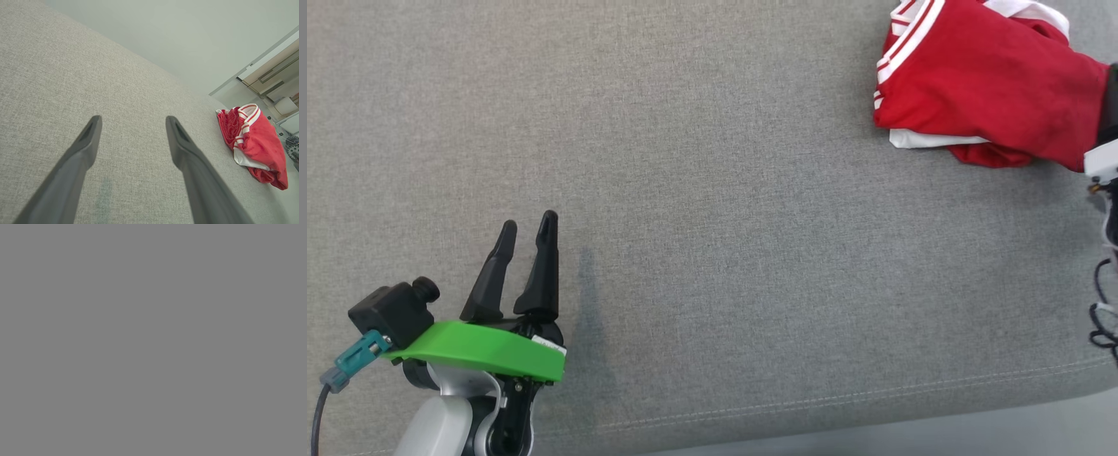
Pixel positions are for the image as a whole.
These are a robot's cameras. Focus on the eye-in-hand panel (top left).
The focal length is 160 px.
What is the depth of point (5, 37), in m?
0.177
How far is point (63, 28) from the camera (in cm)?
25.7
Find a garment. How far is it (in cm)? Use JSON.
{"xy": [259, 146], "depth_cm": 31.6}
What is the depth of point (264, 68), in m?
2.417
